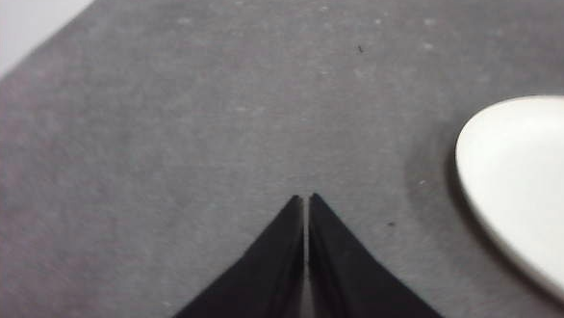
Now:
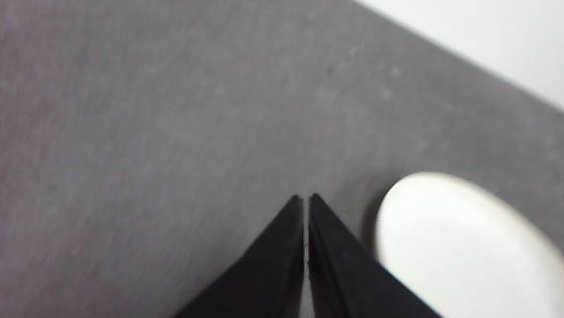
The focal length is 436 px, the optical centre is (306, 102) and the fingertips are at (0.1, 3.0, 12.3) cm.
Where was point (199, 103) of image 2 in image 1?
[242, 131]
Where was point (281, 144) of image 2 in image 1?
[334, 136]
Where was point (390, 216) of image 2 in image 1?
[467, 161]
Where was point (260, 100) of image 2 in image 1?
[299, 105]
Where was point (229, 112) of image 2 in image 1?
[273, 127]
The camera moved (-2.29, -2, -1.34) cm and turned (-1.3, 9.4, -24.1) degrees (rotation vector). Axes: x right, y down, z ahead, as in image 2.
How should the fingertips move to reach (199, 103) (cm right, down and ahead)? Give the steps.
Match in image 1: (242, 131)
Lens distortion: small
Without the rotation = (242, 131) rotated by (1.3, -9.4, 24.1) degrees = (164, 77)
Parallax in x = 164 - 199 = -35 px
Pixels from centre = 164 - 306 = -142 px
Depth = (focal length * move right - pixels from centre * move ahead) / parallax = (436 * (-2.29) - (-142) * (-1.34)) / (-35) = (-998.44 - 190.28) / (-35) = -1188.72 / (-35) = 34.0 cm
Right of the camera = (x - centre x) * depth / focal length = (199 - 306) * 34.0 / 436 = -8.3 cm
Down from the camera = (y - centre y) * depth / focal length = (103 - 102) * 34.0 / 436 = 0.1 cm
From the fingertips = (right, down, depth) - fingertips = (-8.3, 0.1, 34.0) - (0.1, 3.0, 12.3) = (-8.4, -2.9, 21.7) cm
Between the fingers? no
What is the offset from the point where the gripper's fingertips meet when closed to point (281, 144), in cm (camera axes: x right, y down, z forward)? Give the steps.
Match in image 1: (334, 136)
Lens distortion: small
Without the rotation = (334, 136) rotated by (1.3, -9.4, 24.1) degrees = (250, 120)
Parallax in x = 250 - 281 = -31 px
Pixels from centre = 250 - 306 = -56 px
Depth = (focal length * move right - pixels from centre * move ahead) / parallax = (436 * (-2.29) - (-56) * (-1.34)) / (-31) = (-998.44 - 75.04) / (-31) = -1073.48 / (-31) = 34.6 cm
Right of the camera = (x - centre x) * depth / focal length = (281 - 306) * 34.6 / 436 = -2.0 cm
Down from the camera = (y - centre y) * depth / focal length = (144 - 102) * 34.6 / 436 = 3.3 cm
From the fingertips = (right, down, depth) - fingertips = (-2.0, 3.3, 34.6) - (0.1, 3.0, 12.3) = (-2.1, 0.3, 22.3) cm
Between the fingers? no
